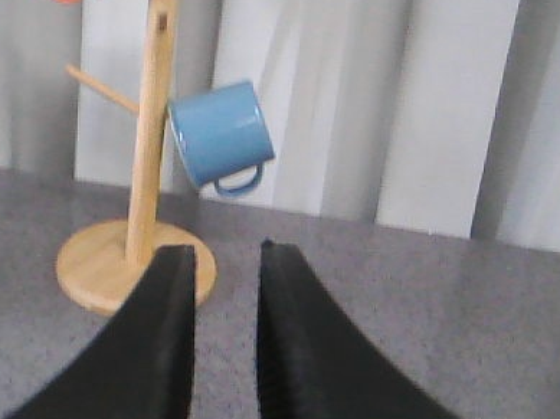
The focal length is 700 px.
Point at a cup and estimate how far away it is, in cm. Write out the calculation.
Position in the image: (219, 125)
Edges: (181, 155), (266, 129)
Size in pixels = sqrt((266 - 181)^2 + (155 - 129)^2) = 89 px
Real size: about 6.7 cm
Depth = focal length * real size / size in pixels = 700 * 6.7 / 89 = 52.7 cm
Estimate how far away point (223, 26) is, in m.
0.674
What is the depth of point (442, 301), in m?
0.598
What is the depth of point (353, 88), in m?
0.684
